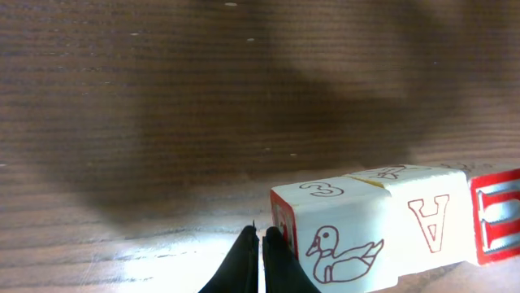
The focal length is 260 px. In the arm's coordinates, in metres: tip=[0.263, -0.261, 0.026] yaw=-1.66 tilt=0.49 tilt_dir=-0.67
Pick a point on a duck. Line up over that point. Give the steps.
Duck: pixel (335, 238)
Spot straight below the gripper: (240, 212)
Error right in the picture: about 0.017 m
Error up in the picture: about 0.008 m (measured in the arm's xy plane; from this camera angle, the point appears below the landing spot)
Picture right, in the arm's axes = (cos(yaw), sin(yaw)) = (cos(-1.66), sin(-1.66)) = (-0.089, -0.996)
Picture up, in the arm's axes = (-sin(yaw), cos(yaw)) = (0.996, -0.089)
Move = error right * picture right + error up * picture up = 0.017 * (-0.089, -0.996) + 0.008 * (0.996, -0.089) = (0.006, -0.018) m
New position = tip + move = (0.263, -0.261) + (0.006, -0.018) = (0.269, -0.279) m
Distance to move = sqrt(0.006^2 + (-0.018)^2) = 0.019 m
Already lined up (within 0.02 m)? 0.019 < 0.02, so yes
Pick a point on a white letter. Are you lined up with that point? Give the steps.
White letter: pixel (496, 213)
Spot straight below the gripper: (240, 212)
Error right in the picture: about 0.080 m
Error up in the picture: about 0.010 m
Picture right, in the arm's axes = (cos(yaw), sin(yaw)) = (cos(-1.66), sin(-1.66)) = (-0.089, -0.996)
Picture up, in the arm's axes = (-sin(yaw), cos(yaw)) = (0.996, -0.089)
Move = error right * picture right + error up * picture up = 0.080 * (-0.089, -0.996) + 0.010 * (0.996, -0.089) = (0.003, -0.081) m
New position = tip + move = (0.263, -0.261) + (0.003, -0.081) = (0.266, -0.342) m
Distance to move = sqrt(0.003^2 + (-0.081)^2) = 0.081 m
Lined up (within 0.02 m)? 0.081 >= 0.02, so no
